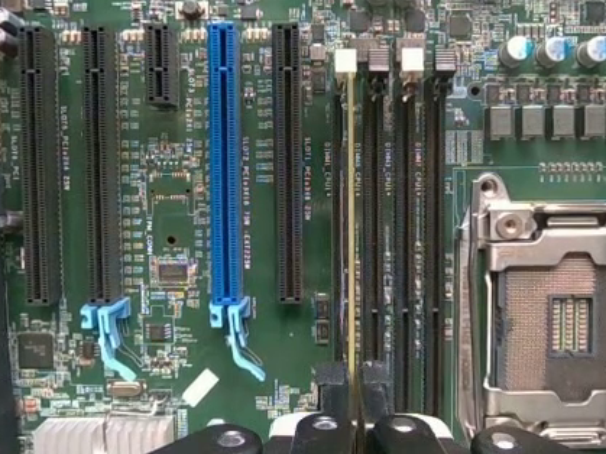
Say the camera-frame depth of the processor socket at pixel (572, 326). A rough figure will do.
8 in.

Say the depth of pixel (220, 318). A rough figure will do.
7 in.

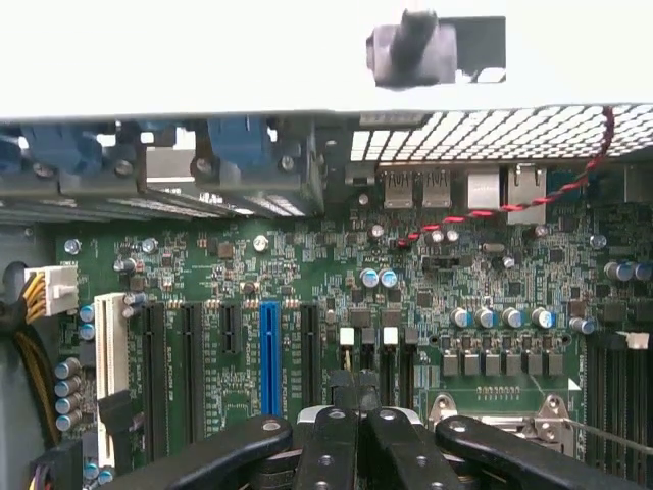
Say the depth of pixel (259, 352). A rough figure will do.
8 in.

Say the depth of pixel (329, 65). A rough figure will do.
2 in.

